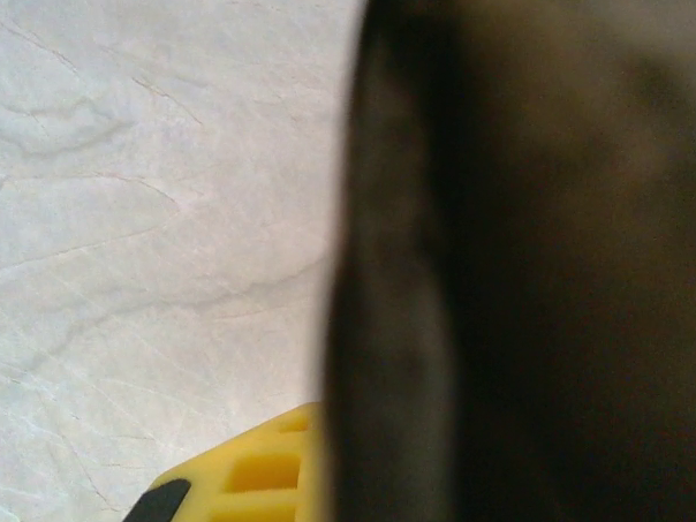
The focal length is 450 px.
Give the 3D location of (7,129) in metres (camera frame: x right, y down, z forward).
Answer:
(-0.202, -0.078, 0.261)

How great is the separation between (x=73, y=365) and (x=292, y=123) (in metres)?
0.20

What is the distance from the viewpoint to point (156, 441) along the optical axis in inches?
10.83

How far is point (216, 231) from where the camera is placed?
29.1 centimetres

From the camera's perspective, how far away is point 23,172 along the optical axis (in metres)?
0.26

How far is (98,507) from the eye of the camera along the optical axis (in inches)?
10.42

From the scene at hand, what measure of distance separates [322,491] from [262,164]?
264 millimetres

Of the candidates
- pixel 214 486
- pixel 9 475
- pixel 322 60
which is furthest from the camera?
pixel 322 60

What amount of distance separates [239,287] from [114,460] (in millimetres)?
127

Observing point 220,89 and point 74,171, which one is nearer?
point 74,171

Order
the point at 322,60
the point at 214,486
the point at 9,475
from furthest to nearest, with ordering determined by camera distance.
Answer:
the point at 322,60 → the point at 9,475 → the point at 214,486

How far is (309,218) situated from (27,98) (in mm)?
186

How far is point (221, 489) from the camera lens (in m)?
0.06

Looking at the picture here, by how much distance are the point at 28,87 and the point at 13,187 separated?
6.2 centimetres

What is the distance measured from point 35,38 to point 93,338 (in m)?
0.19

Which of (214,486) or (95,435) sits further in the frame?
(95,435)

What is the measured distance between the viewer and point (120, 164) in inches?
10.91

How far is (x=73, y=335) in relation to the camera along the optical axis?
0.870ft

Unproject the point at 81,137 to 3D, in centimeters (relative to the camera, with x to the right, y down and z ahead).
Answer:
(-16.4, -7.6, 27.1)

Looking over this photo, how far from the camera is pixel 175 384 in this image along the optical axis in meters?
0.28

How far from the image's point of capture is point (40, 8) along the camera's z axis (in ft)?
0.88

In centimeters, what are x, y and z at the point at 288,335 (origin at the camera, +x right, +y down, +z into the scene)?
(-4.0, 5.0, 30.1)

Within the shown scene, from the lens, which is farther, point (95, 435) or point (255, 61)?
point (255, 61)
